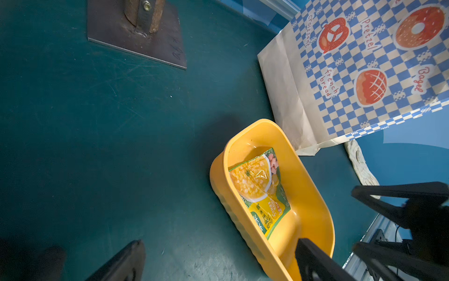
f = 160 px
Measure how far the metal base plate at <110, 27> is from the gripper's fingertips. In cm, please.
That's about 29.9 centimetres.
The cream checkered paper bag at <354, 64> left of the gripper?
No
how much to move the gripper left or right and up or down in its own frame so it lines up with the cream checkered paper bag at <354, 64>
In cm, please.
You'd move 23.1 centimetres to the right and 8.6 centimetres up.
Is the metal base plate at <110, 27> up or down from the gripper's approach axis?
In the tool frame, pointing straight at the metal base plate at <110, 27> requires the gripper to move up.
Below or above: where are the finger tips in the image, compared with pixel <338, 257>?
In the image, the finger tips are above pixel <338, 257>.
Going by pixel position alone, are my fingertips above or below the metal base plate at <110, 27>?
In the picture, the fingertips are below the metal base plate at <110, 27>.
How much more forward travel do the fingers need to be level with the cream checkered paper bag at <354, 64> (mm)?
243 millimetres from the fingertips.
